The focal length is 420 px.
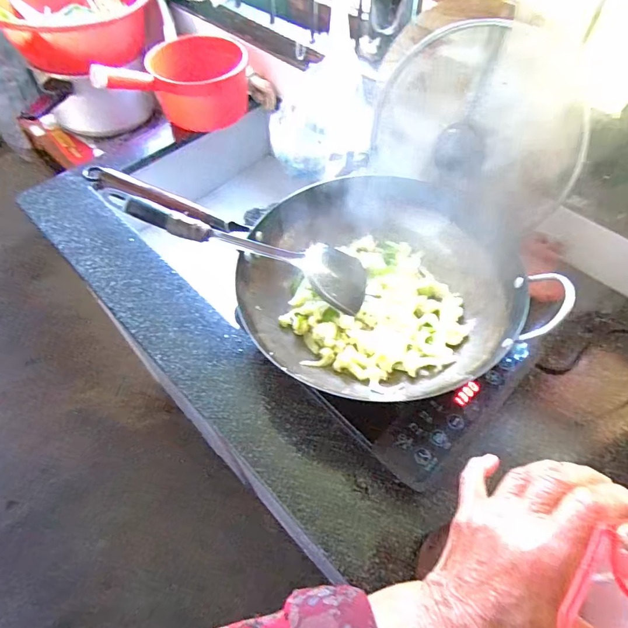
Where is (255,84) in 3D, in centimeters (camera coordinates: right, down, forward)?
(-13.0, -51.0, 92.2)

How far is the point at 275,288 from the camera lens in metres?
0.56

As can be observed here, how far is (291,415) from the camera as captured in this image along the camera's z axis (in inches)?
21.12

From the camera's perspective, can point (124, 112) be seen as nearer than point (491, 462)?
No

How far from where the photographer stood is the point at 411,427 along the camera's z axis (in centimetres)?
48.1

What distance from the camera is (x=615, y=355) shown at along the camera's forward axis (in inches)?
23.11

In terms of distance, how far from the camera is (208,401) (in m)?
0.55

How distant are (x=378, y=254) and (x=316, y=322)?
0.462ft

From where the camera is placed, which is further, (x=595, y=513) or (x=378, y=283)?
(x=378, y=283)

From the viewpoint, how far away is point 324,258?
0.56 metres

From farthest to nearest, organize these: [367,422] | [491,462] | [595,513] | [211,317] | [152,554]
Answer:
[152,554], [211,317], [367,422], [491,462], [595,513]

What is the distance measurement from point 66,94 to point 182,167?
1.092ft

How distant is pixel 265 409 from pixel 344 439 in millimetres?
110

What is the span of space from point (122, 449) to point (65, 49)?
109.4cm

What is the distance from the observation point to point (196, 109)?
0.86 metres

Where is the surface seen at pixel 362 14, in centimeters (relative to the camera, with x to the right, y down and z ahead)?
(8.6, -52.6, 73.0)

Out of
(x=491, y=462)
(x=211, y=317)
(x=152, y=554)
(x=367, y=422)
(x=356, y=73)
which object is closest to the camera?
(x=491, y=462)

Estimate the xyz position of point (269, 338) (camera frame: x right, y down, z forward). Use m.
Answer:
(-0.053, 0.029, 0.499)

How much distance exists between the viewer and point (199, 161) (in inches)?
40.26

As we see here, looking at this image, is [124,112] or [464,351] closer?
[464,351]

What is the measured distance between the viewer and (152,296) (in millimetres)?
648

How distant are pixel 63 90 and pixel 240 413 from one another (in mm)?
961

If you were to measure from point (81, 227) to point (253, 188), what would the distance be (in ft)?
1.78
